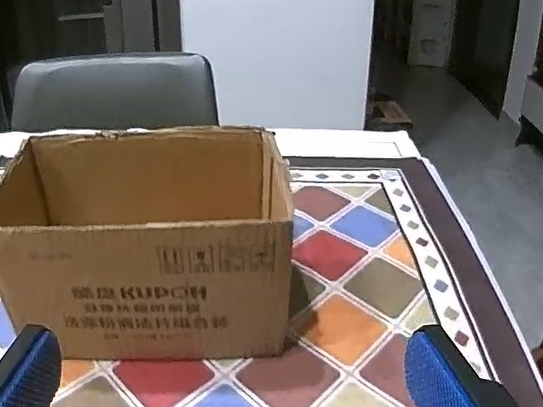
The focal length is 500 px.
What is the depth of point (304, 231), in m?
0.564
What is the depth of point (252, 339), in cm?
39.2
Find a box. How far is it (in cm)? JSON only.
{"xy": [129, 243], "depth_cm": 33.0}
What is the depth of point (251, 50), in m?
1.483
